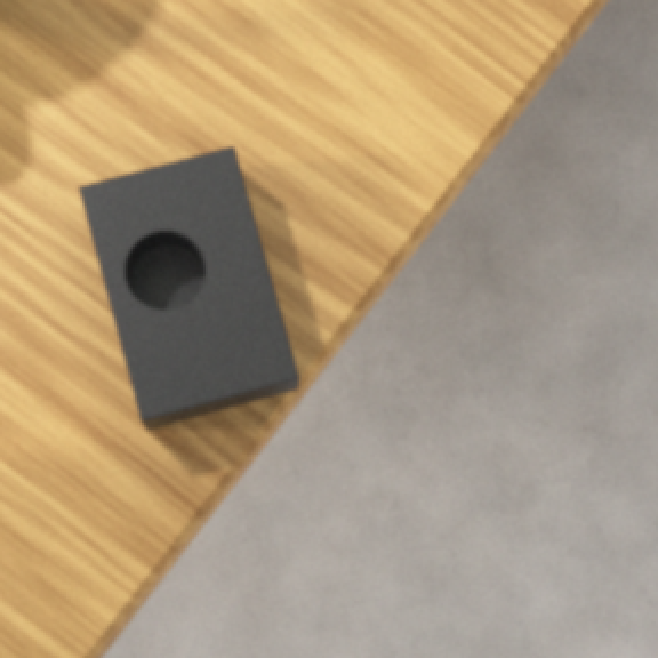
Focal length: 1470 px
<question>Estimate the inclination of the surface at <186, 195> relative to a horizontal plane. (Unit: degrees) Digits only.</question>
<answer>0</answer>
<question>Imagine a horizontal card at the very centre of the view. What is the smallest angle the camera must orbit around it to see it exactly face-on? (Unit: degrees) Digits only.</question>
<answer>11</answer>
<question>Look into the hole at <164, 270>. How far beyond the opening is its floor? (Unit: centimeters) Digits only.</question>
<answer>1.6</answer>
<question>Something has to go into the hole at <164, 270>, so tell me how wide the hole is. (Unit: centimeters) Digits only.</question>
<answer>2.1</answer>
